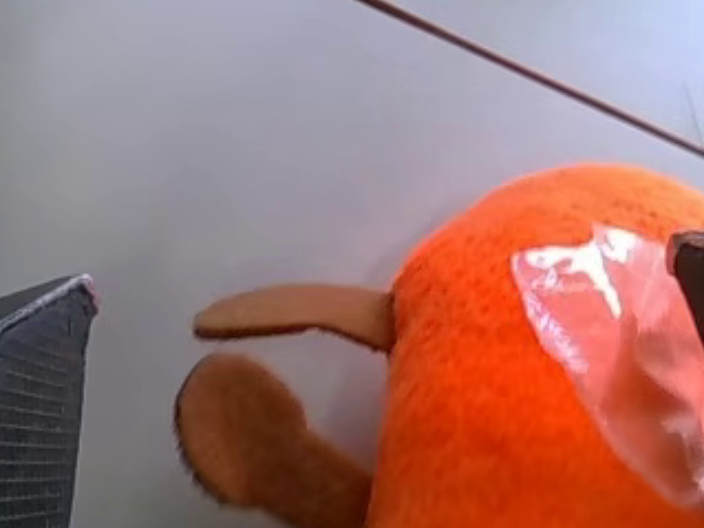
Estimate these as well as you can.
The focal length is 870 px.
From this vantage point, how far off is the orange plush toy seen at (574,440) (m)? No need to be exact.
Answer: Maybe 0.10 m.
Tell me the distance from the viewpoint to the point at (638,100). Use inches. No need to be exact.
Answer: Estimated at 8 in.
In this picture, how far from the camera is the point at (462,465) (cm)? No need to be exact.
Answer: That's 10 cm.
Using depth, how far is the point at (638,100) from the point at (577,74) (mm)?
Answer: ~15 mm
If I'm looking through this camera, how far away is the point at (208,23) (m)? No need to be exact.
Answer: The depth is 0.18 m.
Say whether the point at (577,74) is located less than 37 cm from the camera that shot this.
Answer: Yep
